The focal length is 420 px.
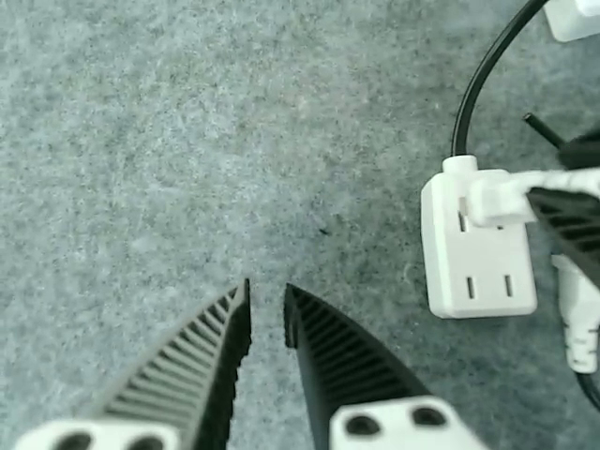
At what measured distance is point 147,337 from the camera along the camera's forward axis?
152 millimetres

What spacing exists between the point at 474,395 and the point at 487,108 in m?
0.099

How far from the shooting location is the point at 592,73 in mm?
151

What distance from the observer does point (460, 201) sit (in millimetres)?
131

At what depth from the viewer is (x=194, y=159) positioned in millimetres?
159

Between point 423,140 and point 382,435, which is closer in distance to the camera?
point 382,435

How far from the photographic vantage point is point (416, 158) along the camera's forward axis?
0.152m

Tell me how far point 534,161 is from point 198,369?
0.131 meters

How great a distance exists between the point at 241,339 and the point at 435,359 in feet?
0.237

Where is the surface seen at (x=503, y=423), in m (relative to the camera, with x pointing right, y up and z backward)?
(0.065, -0.064, -0.137)

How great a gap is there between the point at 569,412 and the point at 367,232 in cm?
8.5

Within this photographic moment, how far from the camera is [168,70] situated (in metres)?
0.166

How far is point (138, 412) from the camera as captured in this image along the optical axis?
71 millimetres

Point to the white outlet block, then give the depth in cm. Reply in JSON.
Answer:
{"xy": [478, 267], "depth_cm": 12.7}

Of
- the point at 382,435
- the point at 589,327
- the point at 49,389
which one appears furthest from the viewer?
the point at 49,389

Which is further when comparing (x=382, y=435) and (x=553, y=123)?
(x=553, y=123)

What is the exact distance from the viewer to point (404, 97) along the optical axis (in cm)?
15.5

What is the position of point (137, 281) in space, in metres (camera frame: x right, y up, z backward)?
(-0.059, -0.021, -0.155)
